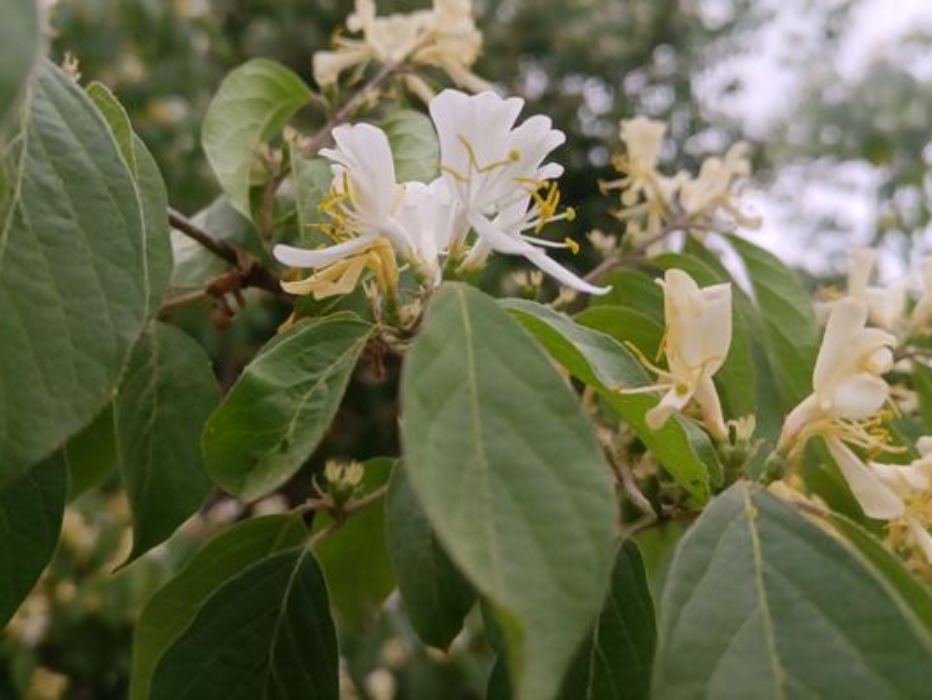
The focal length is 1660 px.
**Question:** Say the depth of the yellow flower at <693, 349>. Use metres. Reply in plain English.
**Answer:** Roughly 0.211 m.

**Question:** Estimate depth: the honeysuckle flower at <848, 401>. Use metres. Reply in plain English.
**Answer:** It's about 0.211 m away.

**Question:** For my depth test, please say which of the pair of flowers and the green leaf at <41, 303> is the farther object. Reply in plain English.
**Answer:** That's the pair of flowers.

